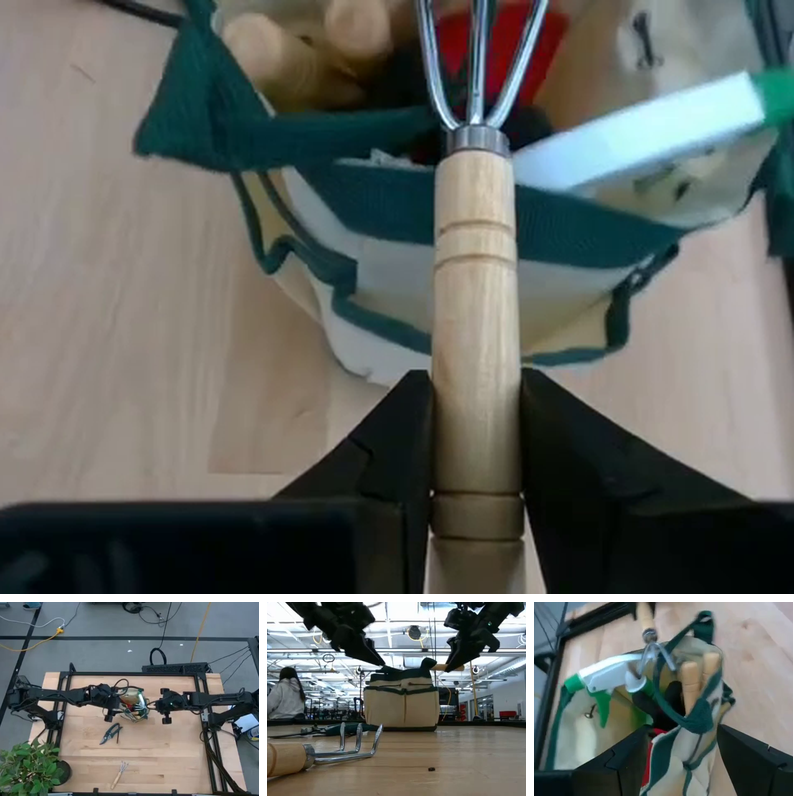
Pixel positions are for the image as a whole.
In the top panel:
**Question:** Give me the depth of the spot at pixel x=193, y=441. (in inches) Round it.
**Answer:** 9

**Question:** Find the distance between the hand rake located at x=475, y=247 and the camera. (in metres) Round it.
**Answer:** 0.10

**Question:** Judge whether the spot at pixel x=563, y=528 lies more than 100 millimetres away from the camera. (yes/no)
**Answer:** no

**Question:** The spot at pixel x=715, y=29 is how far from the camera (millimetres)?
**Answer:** 202

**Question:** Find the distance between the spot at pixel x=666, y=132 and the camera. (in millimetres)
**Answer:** 133

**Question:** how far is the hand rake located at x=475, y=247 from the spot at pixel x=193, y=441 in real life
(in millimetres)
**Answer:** 175

